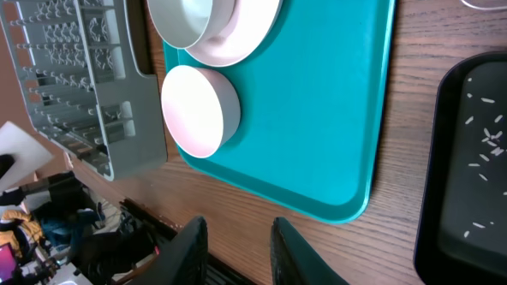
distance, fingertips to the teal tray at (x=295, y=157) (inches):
9
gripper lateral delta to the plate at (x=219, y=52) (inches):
left 1
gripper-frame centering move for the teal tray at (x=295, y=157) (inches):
right 3, then down 4
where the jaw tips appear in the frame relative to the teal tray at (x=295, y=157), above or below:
below
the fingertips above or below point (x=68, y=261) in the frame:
above
